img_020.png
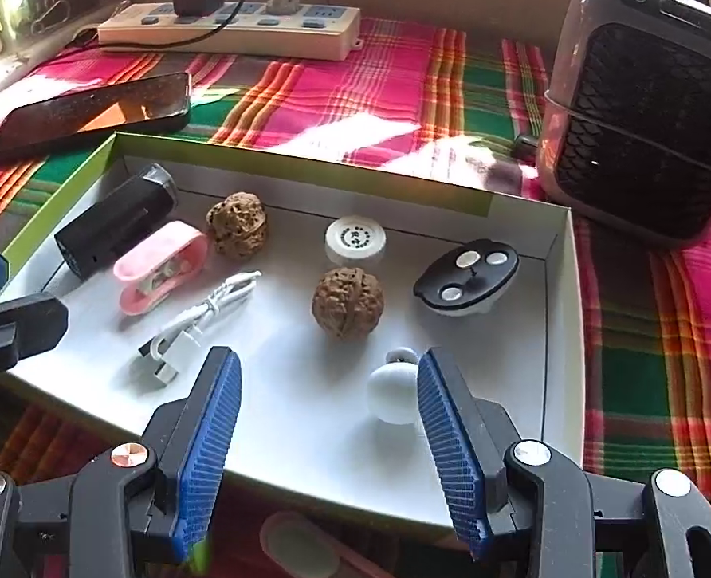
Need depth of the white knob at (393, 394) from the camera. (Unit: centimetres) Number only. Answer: 16.7
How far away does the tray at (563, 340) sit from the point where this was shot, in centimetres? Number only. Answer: 18.2
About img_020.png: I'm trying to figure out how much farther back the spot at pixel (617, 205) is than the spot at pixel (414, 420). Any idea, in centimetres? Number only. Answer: 5.3
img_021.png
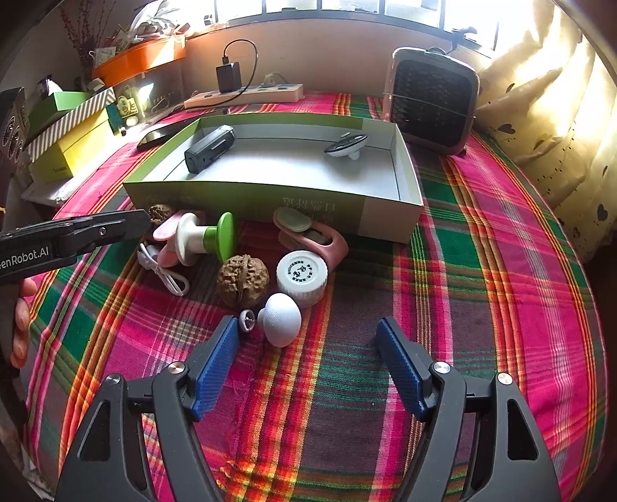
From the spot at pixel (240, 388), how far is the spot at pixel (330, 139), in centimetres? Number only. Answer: 24.9
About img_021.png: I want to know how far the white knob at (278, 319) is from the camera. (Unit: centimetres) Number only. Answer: 10.2
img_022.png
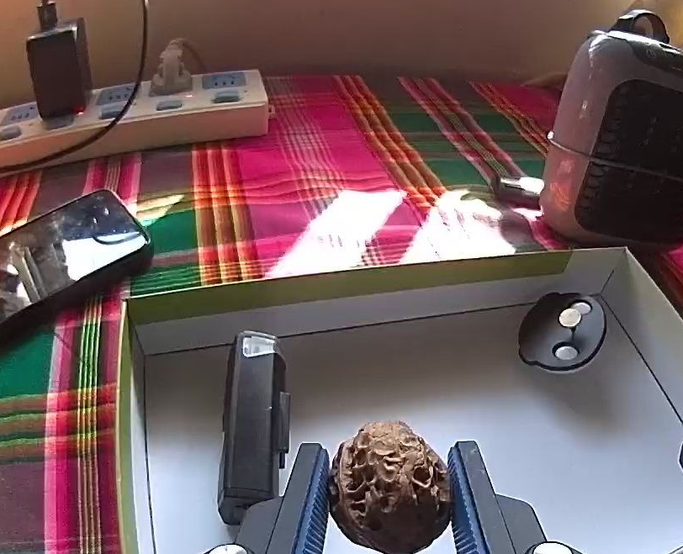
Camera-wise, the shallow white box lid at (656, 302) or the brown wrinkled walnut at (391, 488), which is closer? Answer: brown wrinkled walnut
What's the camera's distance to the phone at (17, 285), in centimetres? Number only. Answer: 22.2
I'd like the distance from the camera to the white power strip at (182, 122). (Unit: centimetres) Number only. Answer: 33.6
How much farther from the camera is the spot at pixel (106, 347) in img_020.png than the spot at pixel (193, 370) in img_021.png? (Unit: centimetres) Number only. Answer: 12.1
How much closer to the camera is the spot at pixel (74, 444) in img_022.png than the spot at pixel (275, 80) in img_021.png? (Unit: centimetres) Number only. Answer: 22.3
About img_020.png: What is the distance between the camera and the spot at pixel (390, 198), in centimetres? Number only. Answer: 22.6
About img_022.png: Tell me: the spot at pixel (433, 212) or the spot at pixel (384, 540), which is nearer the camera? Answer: spot at pixel (384, 540)
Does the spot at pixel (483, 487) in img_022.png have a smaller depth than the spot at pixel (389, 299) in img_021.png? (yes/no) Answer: Yes.
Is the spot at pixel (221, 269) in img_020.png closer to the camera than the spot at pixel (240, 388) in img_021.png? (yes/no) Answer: No.
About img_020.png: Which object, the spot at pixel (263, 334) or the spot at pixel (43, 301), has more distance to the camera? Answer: spot at pixel (263, 334)
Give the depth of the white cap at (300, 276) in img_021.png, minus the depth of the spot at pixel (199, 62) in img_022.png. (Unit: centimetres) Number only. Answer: -30.1
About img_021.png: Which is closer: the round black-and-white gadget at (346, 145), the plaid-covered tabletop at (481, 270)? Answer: plaid-covered tabletop
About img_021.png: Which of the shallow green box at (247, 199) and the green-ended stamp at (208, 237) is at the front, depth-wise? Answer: green-ended stamp
